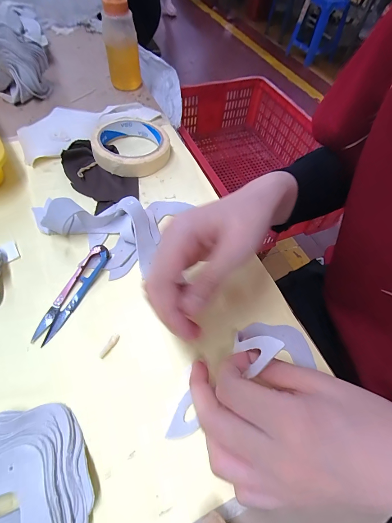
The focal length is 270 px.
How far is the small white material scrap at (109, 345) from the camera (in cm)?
22.8
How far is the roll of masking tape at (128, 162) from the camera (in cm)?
36.2
